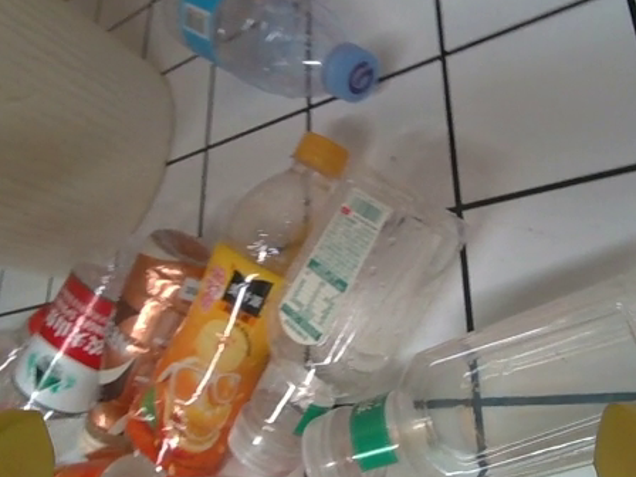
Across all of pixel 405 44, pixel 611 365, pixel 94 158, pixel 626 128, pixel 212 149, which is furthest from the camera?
pixel 212 149

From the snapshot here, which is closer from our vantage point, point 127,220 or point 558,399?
point 558,399

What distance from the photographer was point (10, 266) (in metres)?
0.438

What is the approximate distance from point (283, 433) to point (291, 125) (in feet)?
0.690

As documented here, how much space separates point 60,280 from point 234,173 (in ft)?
0.725

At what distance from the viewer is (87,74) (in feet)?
1.321

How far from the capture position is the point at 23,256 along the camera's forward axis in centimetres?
42.5

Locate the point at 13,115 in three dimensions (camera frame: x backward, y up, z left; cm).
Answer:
(-35.6, 8.0, 19.7)

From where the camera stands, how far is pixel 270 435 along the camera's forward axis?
0.280 m

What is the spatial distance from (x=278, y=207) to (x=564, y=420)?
0.571 ft

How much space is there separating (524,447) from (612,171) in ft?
0.437

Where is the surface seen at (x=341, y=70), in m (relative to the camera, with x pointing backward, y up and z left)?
(-0.319, 0.096, -0.013)

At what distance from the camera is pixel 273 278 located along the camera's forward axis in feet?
0.979

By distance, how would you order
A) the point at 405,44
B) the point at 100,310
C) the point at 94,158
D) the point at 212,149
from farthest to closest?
1. the point at 212,149
2. the point at 94,158
3. the point at 100,310
4. the point at 405,44

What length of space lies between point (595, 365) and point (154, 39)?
0.478 meters

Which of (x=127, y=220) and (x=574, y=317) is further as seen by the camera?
(x=127, y=220)

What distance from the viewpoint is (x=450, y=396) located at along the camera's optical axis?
27.6cm

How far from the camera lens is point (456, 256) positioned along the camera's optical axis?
290 mm

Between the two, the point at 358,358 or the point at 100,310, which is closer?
the point at 358,358

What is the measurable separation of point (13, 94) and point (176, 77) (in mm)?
166

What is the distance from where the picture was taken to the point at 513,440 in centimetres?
25.4

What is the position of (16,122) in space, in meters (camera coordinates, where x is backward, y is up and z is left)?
(-0.359, 0.076, 0.197)

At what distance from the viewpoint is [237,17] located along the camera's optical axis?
0.363m
